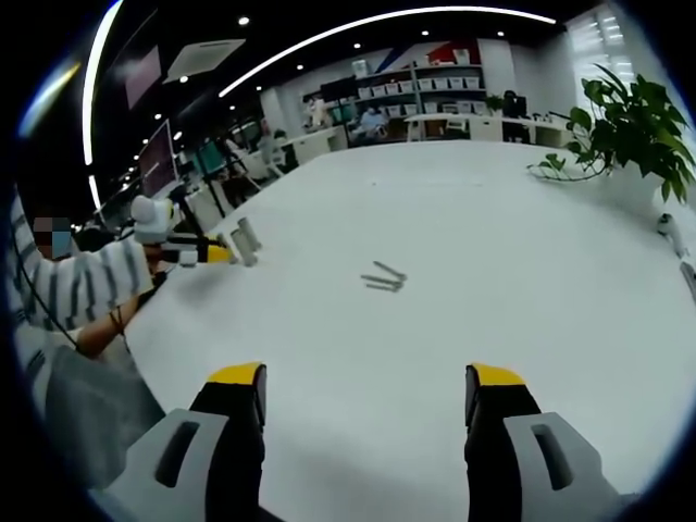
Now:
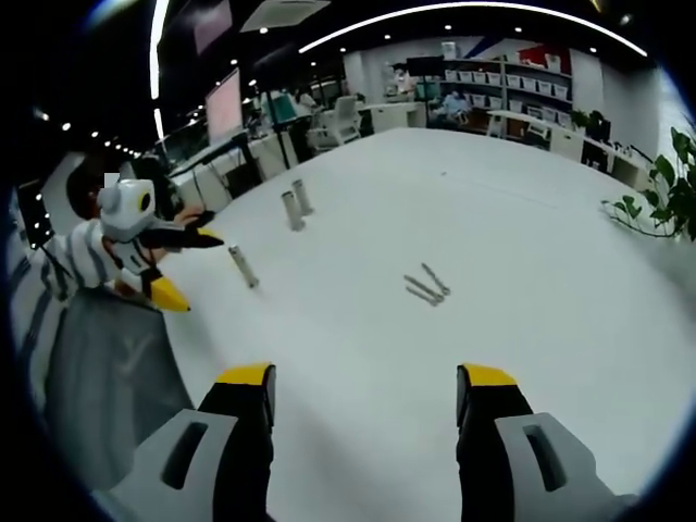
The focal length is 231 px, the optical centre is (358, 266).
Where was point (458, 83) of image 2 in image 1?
[372, 99]
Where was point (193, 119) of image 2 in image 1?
[125, 183]
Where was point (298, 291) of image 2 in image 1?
[267, 317]
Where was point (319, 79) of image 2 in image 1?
[239, 123]
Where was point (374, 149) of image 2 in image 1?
[306, 176]
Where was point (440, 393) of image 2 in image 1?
[429, 361]
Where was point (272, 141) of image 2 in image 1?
[205, 193]
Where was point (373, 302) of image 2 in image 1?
[339, 305]
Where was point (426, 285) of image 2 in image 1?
[383, 277]
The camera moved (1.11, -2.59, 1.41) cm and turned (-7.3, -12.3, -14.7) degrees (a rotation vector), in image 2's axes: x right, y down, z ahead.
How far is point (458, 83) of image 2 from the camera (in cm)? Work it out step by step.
Same point in image 1: (372, 99)
Lens distortion: too large to triangulate
Depth by eye: about 343.4 cm
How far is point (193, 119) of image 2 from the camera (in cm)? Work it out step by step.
Same point in image 1: (125, 183)
Lens distortion: too large to triangulate
Depth by eye: about 336.3 cm
